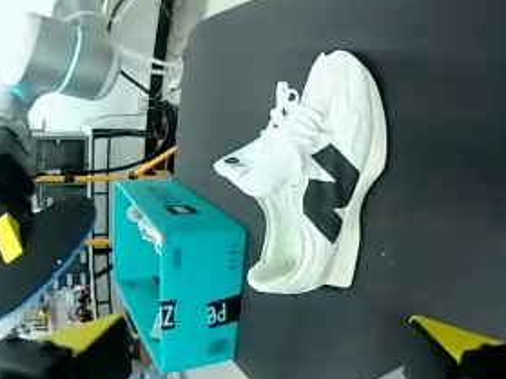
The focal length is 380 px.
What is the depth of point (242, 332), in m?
0.695
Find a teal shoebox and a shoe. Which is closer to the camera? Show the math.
Teal shoebox: pixel (178, 283), depth ~ 61.3 cm
Shoe: pixel (312, 165), depth ~ 40.0 cm
Depths: 40.0 < 61.3
Closer: shoe
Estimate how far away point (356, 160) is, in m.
0.405
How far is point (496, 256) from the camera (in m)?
0.300
